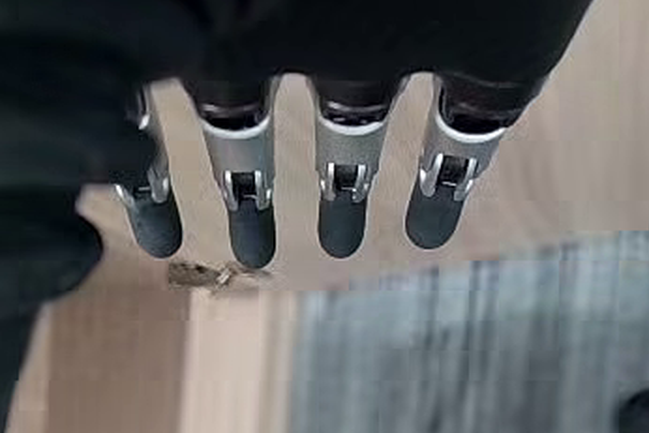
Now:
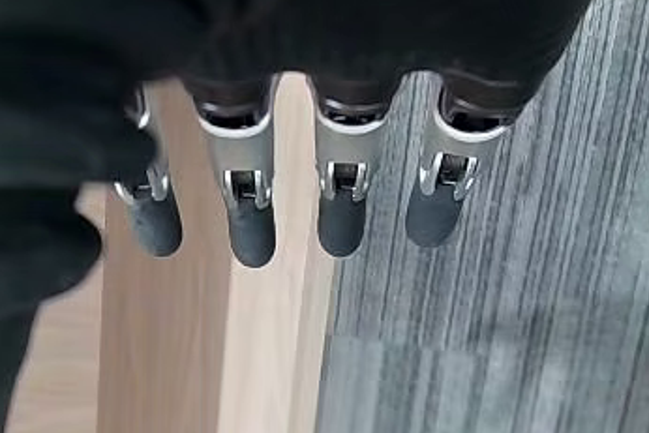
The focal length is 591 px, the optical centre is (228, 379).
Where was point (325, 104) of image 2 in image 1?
on the gripper
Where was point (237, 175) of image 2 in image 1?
on the gripper
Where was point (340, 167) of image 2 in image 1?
on the gripper
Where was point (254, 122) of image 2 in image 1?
on the gripper
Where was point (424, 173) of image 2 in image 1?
on the gripper
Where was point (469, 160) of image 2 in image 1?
on the gripper
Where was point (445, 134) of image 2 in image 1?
on the gripper
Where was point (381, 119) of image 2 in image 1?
on the gripper
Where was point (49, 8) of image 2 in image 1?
on the gripper
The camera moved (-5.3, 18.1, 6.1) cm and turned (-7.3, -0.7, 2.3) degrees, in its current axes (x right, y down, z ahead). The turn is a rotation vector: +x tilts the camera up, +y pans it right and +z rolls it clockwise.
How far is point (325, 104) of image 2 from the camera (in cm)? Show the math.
Same point in image 1: it moves with the camera, so can't triangulate
Estimated depth ~ 12.8 cm
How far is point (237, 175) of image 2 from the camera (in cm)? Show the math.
Same point in image 1: it moves with the camera, so can't triangulate
Estimated depth ~ 15.1 cm
